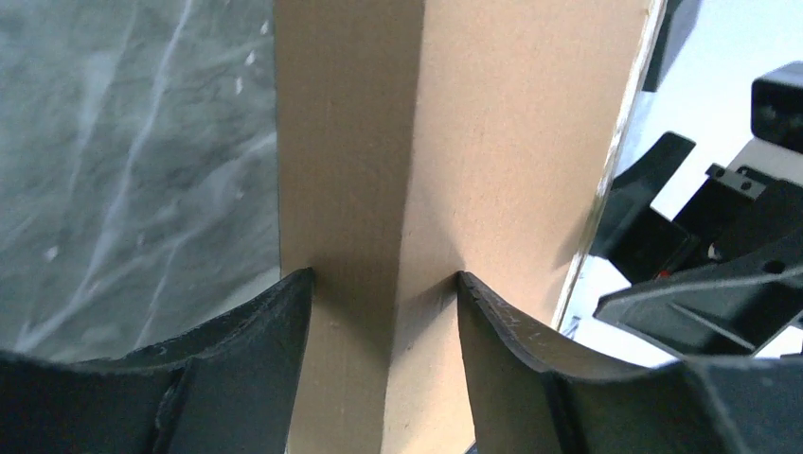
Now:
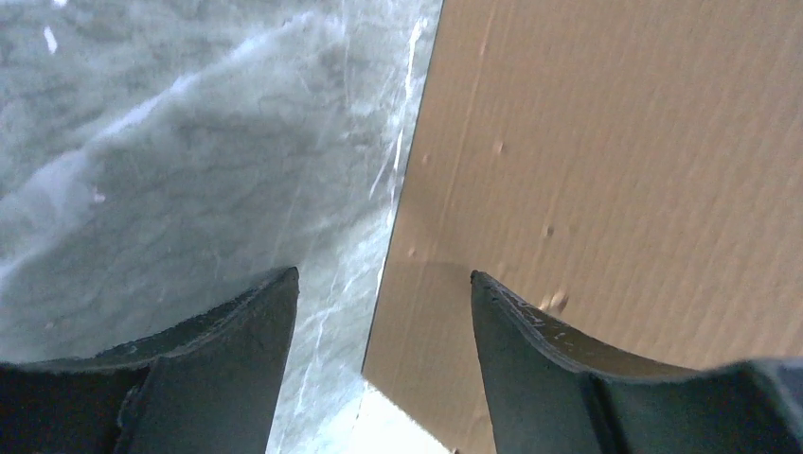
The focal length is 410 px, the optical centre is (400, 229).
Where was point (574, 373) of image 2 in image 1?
on the gripper
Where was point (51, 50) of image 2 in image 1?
[237, 91]
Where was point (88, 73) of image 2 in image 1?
[253, 107]
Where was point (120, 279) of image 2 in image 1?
[238, 257]
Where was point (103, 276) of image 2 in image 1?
[229, 253]
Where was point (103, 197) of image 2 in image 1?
[242, 194]
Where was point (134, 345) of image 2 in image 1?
on the gripper
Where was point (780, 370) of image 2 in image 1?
on the gripper
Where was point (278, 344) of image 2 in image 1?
on the gripper
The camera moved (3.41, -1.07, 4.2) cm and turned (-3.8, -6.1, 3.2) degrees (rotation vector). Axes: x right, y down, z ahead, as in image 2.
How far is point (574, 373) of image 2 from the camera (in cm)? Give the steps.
Match in image 1: it moves with the camera, so can't triangulate
Estimated depth ≈ 6.2 cm
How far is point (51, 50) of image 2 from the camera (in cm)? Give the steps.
Match in image 1: (237, 91)
Lens distortion: small
With the camera's turn undone = (237, 91) rotated by (3.8, 6.1, -3.2) degrees = (274, 74)
Disparity in x = 274 − 51 = 223 px
Pixels from centre = 274 − 400 = -126 px
Depth = (focal length × move right − pixels from centre × move ahead) / disparity = (410 × 3.41 − (-126) × 4.2) / 223 = (1398.1 − (-529.2)) / 223 = 1927.3 / 223 = 8.6 cm
